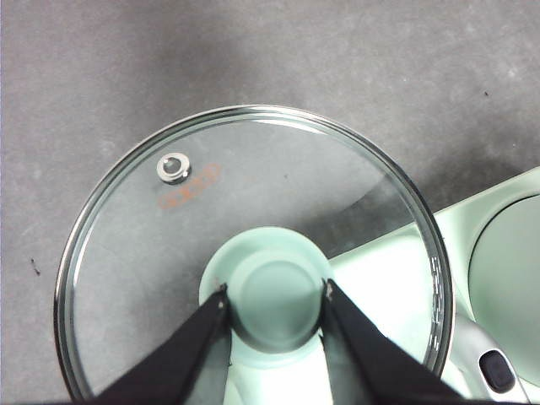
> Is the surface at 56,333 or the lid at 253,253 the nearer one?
the lid at 253,253
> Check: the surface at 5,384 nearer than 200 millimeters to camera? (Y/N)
N
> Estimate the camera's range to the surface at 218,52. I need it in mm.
379 millimeters
